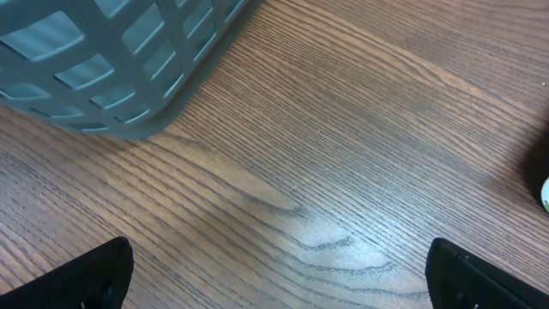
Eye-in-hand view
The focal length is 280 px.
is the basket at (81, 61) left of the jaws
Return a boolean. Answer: true
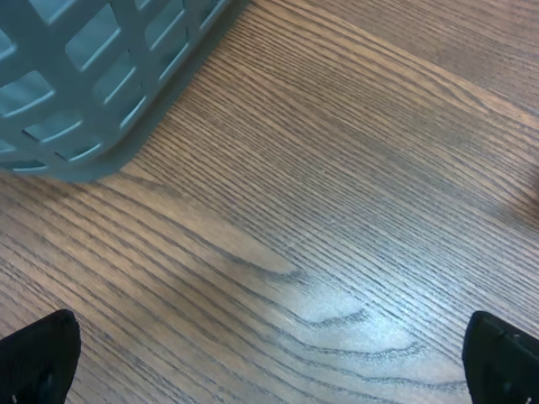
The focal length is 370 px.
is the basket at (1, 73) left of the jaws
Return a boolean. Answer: true
